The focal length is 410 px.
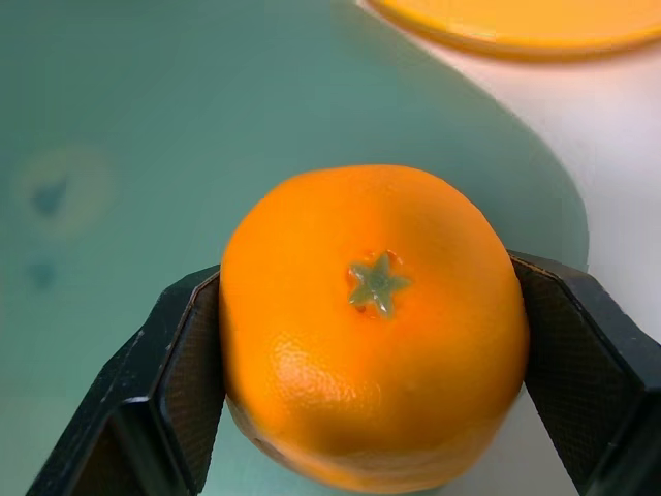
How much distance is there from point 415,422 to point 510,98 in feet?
0.519

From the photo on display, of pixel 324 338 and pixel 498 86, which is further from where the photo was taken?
pixel 498 86

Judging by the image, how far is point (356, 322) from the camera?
66 mm

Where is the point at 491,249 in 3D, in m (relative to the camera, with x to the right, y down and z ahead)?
(0.031, 0.000, 0.077)

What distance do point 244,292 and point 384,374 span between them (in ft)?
0.094

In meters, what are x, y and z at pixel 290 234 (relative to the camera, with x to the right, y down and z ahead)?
(-0.006, -0.002, 0.075)

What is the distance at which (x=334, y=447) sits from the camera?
2.56 inches

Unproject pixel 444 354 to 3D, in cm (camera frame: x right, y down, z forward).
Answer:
(1.9, 1.7, 6.6)

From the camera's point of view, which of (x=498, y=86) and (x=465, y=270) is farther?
(x=498, y=86)

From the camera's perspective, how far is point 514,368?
0.239 ft

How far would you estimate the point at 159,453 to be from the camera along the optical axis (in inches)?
2.37

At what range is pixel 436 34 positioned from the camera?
183 mm

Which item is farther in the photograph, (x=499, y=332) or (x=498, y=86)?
(x=498, y=86)

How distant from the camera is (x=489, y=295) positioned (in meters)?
0.071

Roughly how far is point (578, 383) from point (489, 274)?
0.023m

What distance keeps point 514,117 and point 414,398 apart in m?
0.148

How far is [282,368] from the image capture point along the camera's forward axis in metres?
0.066

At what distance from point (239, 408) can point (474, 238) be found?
5.4 centimetres

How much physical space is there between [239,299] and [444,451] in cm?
4.4

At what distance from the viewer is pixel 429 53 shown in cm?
18.6

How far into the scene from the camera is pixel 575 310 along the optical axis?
6.7 cm
